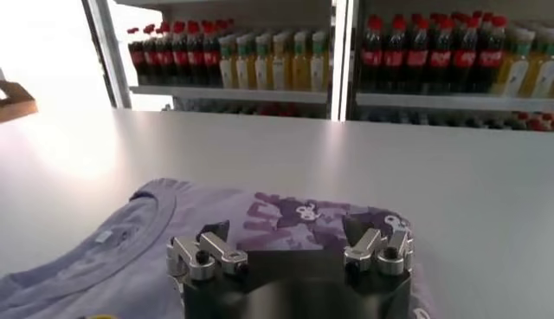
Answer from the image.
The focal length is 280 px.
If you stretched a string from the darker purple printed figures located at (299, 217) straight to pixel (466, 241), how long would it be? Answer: 6.2 inches.
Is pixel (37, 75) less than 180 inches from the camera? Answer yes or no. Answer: Yes.
